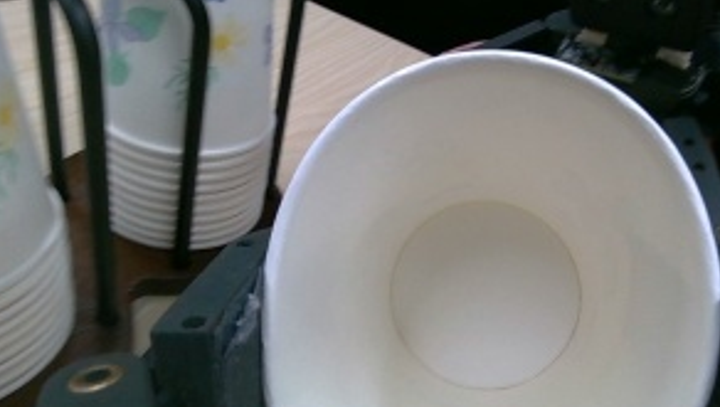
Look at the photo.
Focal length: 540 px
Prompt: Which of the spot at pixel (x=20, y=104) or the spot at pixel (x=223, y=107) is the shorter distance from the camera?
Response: The spot at pixel (x=20, y=104)

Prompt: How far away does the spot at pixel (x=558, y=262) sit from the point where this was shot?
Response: 10.1 cm

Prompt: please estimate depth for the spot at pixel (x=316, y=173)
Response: 8.3 cm

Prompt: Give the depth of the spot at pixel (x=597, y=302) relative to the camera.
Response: 9.3 cm

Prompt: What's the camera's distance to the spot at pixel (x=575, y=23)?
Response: 18.7 cm

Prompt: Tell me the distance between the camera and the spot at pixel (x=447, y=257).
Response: 11.0 cm

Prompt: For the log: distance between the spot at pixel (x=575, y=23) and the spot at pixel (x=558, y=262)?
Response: 12.1 cm

